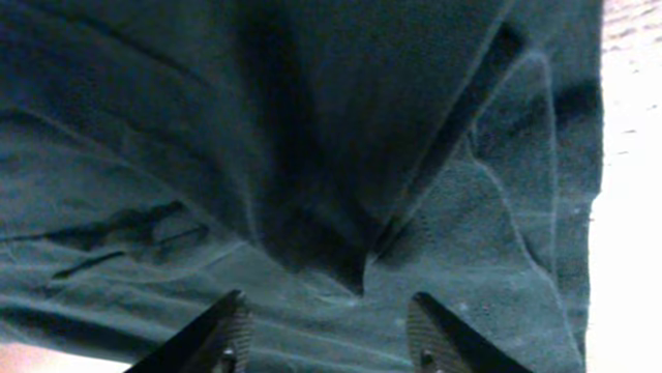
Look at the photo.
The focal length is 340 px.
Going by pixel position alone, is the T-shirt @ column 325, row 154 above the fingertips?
yes
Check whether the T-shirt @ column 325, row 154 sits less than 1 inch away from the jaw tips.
no
